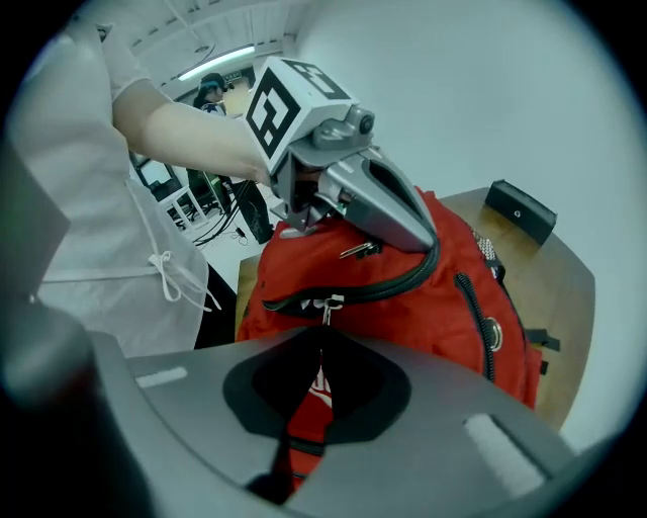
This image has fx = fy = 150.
[request] quick q: the spot at (354, 291) under 11 inches from the cam? True or false?
[reply] true
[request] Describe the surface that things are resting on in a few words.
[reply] a brown wooden tabletop
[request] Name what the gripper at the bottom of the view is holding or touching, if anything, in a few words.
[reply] a zipper pull, by the look of it
[request] depth of the point at (341, 164)
In inches, please. Tell me briefly.
[reply] 3.8 inches, roughly.
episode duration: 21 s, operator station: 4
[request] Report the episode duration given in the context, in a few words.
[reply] 21 s
[request] How far does the point at (362, 292) lie from the point of view of this shot, in inches? Tell me briefly.
[reply] Roughly 4.5 inches from the viewpoint.
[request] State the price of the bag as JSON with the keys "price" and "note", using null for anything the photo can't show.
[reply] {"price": null, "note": "can't tell the price from the photo"}
